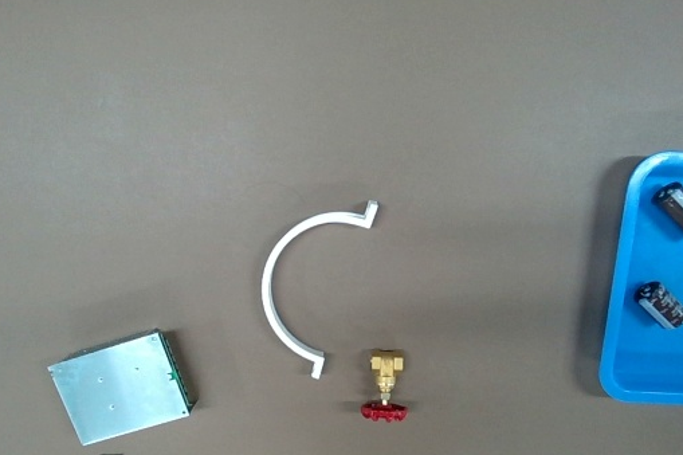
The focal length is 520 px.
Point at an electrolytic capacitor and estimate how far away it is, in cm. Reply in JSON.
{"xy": [660, 304], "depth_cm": 53.7}
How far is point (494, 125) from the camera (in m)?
0.53
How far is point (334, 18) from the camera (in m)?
0.52
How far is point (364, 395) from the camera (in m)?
0.60
